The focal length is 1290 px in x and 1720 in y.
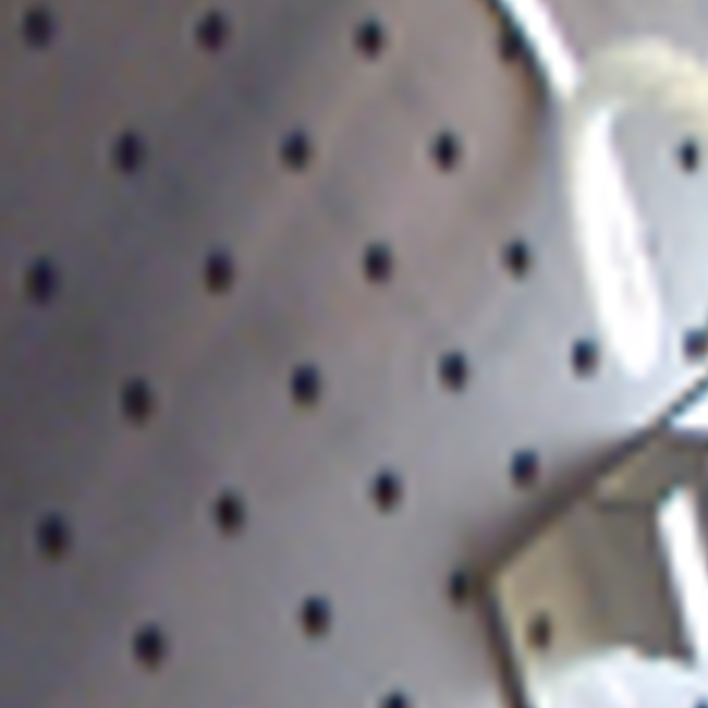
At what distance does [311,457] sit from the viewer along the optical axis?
25.4cm

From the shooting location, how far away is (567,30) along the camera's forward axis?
0.283m

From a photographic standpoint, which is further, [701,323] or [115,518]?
[701,323]

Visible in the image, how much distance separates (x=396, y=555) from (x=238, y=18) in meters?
0.088

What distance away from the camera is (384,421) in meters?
0.262

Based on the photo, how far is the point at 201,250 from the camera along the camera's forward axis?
0.796 feet

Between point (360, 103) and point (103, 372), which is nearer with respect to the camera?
point (103, 372)

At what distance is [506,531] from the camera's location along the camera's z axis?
0.277m

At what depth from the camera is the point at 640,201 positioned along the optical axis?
29.3 centimetres

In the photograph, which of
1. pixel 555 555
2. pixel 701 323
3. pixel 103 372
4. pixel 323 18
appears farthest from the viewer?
pixel 701 323

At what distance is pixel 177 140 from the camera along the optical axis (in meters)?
0.240

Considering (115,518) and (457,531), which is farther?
(457,531)

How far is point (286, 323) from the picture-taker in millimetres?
251

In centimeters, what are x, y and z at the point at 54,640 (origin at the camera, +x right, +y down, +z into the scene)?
(-5.5, 3.9, 22.9)

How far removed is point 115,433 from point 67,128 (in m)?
0.043

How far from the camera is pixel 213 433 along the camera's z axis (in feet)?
0.801

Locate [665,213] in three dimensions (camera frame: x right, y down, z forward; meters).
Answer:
(0.074, -0.025, 0.297)

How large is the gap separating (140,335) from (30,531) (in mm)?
34

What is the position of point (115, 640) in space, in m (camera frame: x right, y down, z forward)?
(-0.045, 0.040, 0.235)

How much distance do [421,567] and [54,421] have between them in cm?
8.1

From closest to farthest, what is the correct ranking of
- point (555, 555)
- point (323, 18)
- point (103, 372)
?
point (103, 372) → point (323, 18) → point (555, 555)

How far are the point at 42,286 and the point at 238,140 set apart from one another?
0.141 feet
